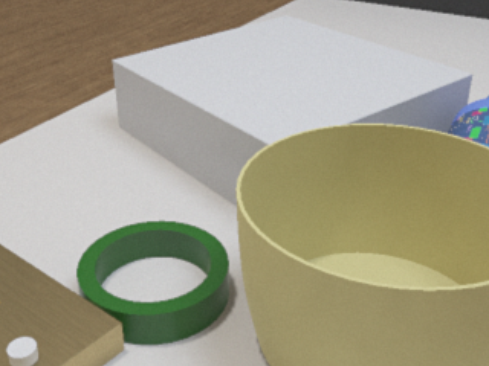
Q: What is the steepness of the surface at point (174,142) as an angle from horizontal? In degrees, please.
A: 90
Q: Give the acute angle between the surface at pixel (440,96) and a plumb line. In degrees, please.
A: 1
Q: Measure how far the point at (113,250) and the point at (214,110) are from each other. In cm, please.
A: 14
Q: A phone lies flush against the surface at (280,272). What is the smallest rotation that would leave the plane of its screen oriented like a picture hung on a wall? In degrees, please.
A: 1
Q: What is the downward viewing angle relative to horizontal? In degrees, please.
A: 31
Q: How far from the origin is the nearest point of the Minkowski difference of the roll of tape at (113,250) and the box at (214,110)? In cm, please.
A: 6
